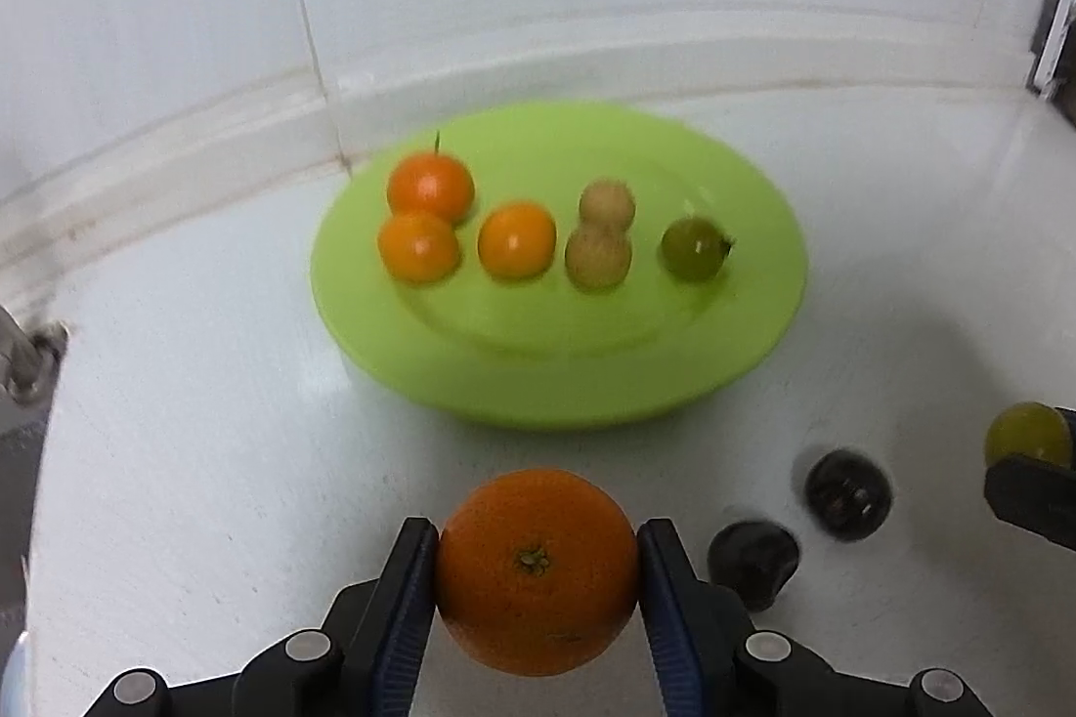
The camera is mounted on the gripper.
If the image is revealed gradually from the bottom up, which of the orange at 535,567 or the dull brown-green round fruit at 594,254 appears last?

the dull brown-green round fruit

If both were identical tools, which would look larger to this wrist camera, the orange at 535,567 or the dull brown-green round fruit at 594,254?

the orange

